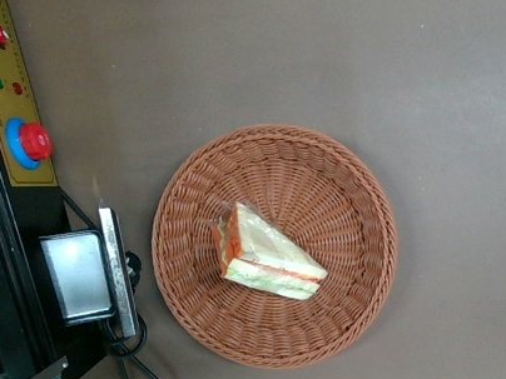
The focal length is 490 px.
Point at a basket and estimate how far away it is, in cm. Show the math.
Location: (342, 179)
Endpoints: (152, 247), (397, 247)
Apparent span = 397 − 152 = 245 px
Actual span ≈ 29.2 cm
Depth = focal length × actual span / apparent span = 490 × 29.2 / 245 = 58.4 cm
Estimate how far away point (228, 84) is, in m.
0.600
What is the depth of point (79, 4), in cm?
58.4
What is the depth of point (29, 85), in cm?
58.0
